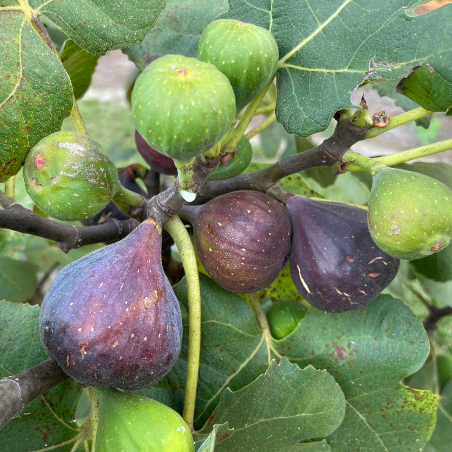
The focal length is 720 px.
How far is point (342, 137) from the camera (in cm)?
30.0
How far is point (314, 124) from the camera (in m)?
0.30
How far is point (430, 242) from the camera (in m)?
0.26
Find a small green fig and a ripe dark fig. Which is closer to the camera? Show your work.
Small green fig: pixel (181, 106), depth ≈ 23.0 cm
Ripe dark fig: pixel (114, 314), depth ≈ 25.8 cm
Depths: 23.0 < 25.8
Closer to the camera: small green fig
